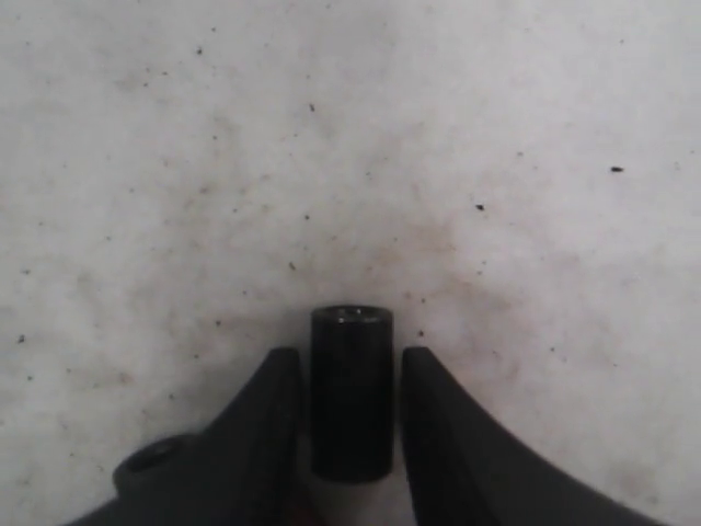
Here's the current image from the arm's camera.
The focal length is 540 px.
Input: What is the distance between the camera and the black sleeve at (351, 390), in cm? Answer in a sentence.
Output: The z-distance from the camera to the black sleeve at (351, 390) is 10.3 cm.
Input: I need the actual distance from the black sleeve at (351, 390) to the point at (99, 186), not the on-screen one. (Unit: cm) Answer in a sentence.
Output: A straight line from the black sleeve at (351, 390) to the point at (99, 186) would be 6.7 cm long.
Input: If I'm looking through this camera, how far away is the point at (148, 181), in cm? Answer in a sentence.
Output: From where the picture was taken, the point at (148, 181) is about 11.5 cm away.
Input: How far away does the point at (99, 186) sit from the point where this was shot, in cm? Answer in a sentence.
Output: The distance between the lens and the point at (99, 186) is 11.4 cm.
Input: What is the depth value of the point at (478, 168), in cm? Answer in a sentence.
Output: The distance between the lens and the point at (478, 168) is 12.1 cm.
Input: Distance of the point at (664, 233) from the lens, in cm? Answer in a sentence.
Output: Seen from the camera, the point at (664, 233) lies at a depth of 12.5 cm.
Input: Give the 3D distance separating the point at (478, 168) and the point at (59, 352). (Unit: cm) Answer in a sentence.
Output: The 3D distance between the point at (478, 168) and the point at (59, 352) comes to 9.9 cm.
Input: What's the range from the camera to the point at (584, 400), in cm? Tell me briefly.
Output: The point at (584, 400) is at a depth of 12.5 cm.
